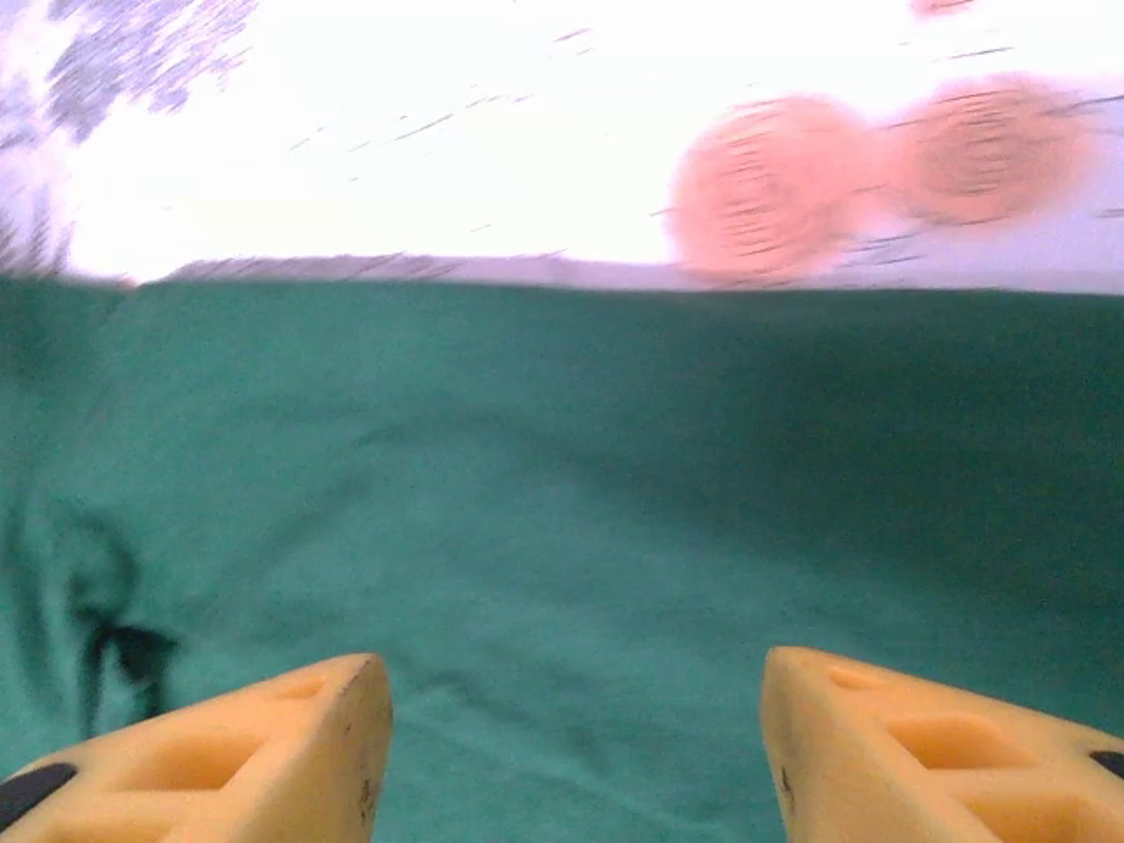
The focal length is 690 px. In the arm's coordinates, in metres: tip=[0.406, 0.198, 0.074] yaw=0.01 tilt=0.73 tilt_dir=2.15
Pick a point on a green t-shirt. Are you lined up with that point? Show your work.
Green t-shirt: at (562, 473)
Spot straight below the gripper: (687, 627)
Error right in the picture ≈ -0.028 m
Error up in the picture ≈ 0.033 m
Picture right, in the arm's axes = (cos(yaw), sin(yaw)) = (cos(0.01), sin(0.01)) = (1.000, 0.010)
Picture up, in the arm's axes = (-sin(yaw), cos(yaw)) = (-0.010, 1.000)
Move = error right × picture right + error up × picture up = -0.028 × (1.000, 0.010) + 0.033 × (-0.010, 1.000) = (-0.028, 0.033) m
New position = tip + move = (0.406, 0.198) + (-0.028, 0.033) = (0.378, 0.231) m
Distance to move = √((-0.028)² + 0.033²) = 0.043 m
Lined up (within 0.02 m)? 0.043 ≥ 0.02, so no
